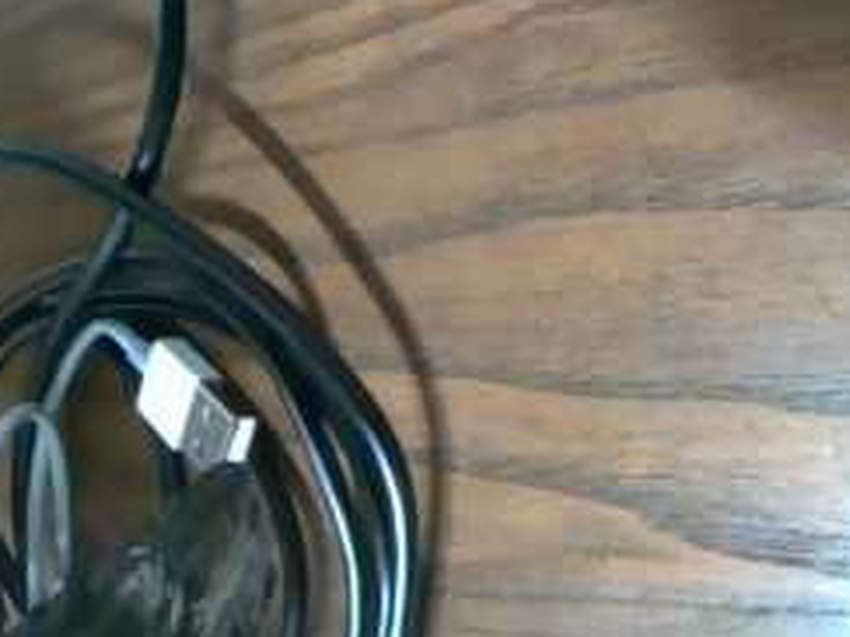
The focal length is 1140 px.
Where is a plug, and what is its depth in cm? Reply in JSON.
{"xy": [201, 428], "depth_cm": 19.2}
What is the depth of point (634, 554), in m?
0.155
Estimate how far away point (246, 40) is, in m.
0.187
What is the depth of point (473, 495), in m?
0.171
